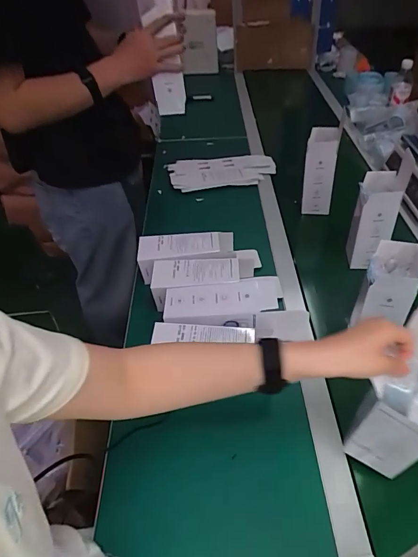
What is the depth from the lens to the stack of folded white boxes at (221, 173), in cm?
109.6
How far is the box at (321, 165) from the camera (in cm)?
92.0
